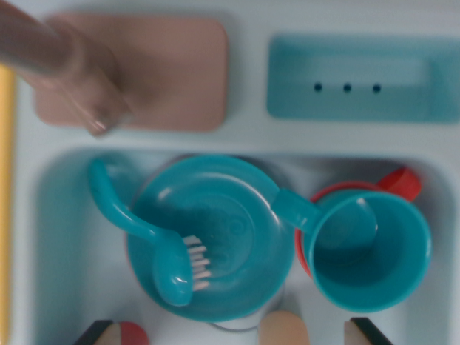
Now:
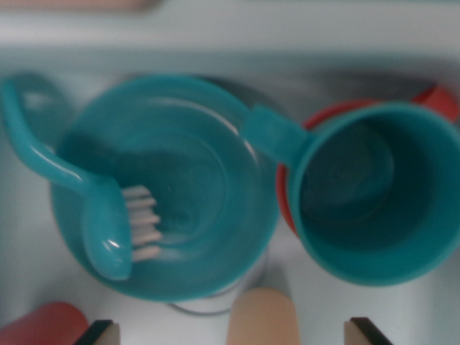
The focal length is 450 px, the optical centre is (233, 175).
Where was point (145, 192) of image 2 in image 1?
[197, 240]
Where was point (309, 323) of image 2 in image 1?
[316, 337]
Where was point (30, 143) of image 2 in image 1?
[117, 207]
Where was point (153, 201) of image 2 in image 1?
[204, 248]
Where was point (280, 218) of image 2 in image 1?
[295, 260]
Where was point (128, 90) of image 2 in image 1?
[185, 166]
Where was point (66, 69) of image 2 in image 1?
[139, 150]
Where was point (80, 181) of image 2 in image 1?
[153, 233]
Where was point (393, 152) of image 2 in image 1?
[376, 214]
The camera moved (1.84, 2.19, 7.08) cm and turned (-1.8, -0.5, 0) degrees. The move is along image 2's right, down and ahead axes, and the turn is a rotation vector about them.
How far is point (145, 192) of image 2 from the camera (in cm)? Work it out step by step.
Same point in image 1: (197, 240)
Lens distortion: small
With the camera's turn undone = (197, 240) rotated by (1.8, 0.5, 0) degrees = (201, 226)
Parallax in x = 201 - 145 = 56 px
Pixels from centre = 201 - 233 = -32 px
Depth = (focal length · move right - pixels from centre · move ahead) / parallax = (450 · 1.84 - (-32) · 7.08) / 56 = (828 - (-226.56)) / 56 = 1054.56 / 56 = 18.8 cm
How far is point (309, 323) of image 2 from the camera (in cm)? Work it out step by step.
Same point in image 1: (316, 337)
Lens distortion: small
With the camera's turn undone = (316, 337) rotated by (1.8, 0.5, 0) degrees = (319, 321)
Parallax in x = 319 - 309 = 10 px
Pixels from centre = 319 - 233 = 86 px
Depth = (focal length · move right - pixels from centre · move ahead) / parallax = (450 · 1.84 - 86 · 7.08) / 10 = (828 - 608.88) / 10 = 219.12 / 10 = 21.9 cm
